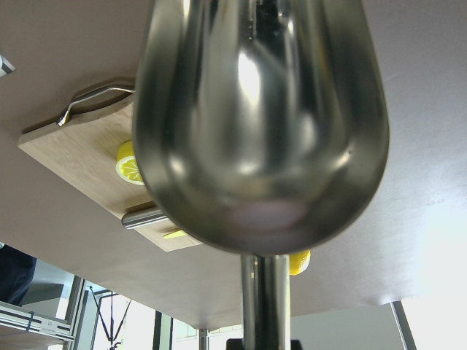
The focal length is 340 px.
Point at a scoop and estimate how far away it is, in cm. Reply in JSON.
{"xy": [261, 129], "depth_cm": 9.5}
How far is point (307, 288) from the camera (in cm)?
88.5
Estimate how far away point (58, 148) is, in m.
0.386
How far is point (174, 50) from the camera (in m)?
0.098
